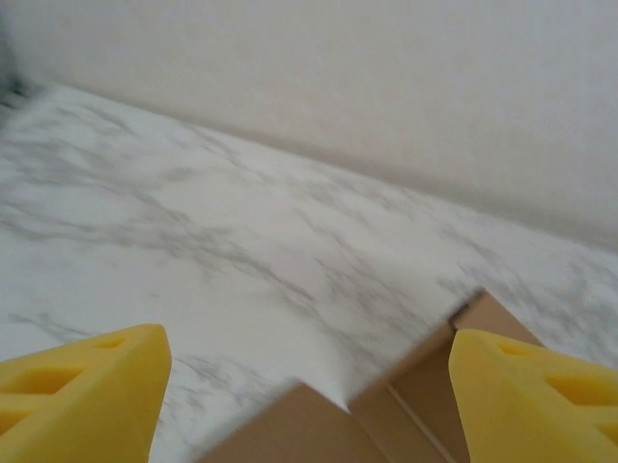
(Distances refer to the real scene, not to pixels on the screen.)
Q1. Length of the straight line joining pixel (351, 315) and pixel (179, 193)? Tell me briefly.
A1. The Euclidean distance from pixel (351, 315) to pixel (179, 193) measures 24.5 centimetres.

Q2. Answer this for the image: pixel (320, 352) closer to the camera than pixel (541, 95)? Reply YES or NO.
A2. YES.

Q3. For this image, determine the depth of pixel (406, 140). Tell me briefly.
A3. Pixel (406, 140) appears at a camera distance of 54.2 centimetres.

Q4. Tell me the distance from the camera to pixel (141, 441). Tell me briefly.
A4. Pixel (141, 441) lies at roughly 8.2 centimetres from the camera.

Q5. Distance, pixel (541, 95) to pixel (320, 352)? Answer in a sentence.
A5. A string stretched from pixel (541, 95) to pixel (320, 352) would measure 41.9 centimetres.

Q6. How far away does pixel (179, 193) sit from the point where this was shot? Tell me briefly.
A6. The camera's distance to pixel (179, 193) comes out to 45.0 centimetres.

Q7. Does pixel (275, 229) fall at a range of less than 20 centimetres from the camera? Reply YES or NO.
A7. NO.

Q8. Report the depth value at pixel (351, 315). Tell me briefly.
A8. Pixel (351, 315) lies at roughly 40.5 centimetres from the camera.

